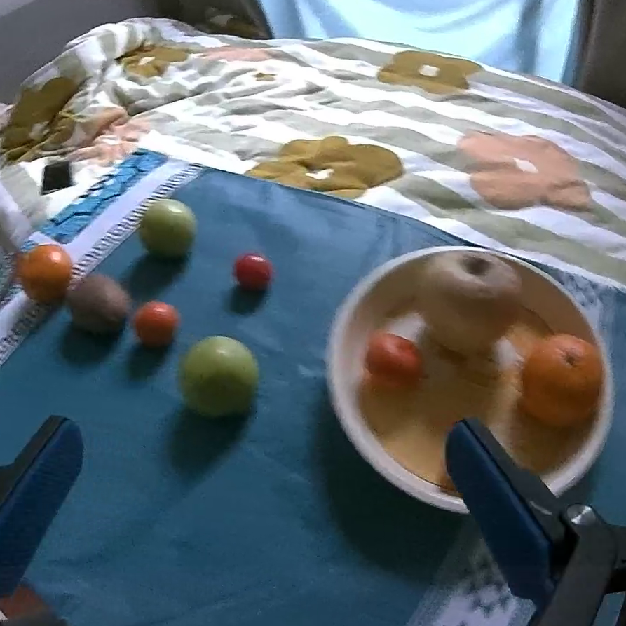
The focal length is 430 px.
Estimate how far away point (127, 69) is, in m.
1.140
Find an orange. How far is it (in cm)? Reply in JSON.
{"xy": [562, 371], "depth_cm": 20.8}
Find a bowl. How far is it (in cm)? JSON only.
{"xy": [410, 422], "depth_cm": 25.8}
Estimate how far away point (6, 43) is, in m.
1.058
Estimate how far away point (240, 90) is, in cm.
104.1
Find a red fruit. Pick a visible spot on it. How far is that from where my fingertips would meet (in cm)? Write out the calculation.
Where the fingertips would meet: pixel (265, 417), depth ~ 12.9 cm
Red fruit: pixel (395, 362), depth ~ 25.5 cm
Ahead = object depth - fingertip depth = 25.5 - 12.9 = 12.6 cm
Right of the fingertips ~ 8.1 cm
Down from the fingertips ~ 0.3 cm
Straight-line distance = sqrt(ahead**2 + right**2 + down**2) = sqrt(12.6**2 + 8.1**2 + 0.3**2) = 15.0 cm
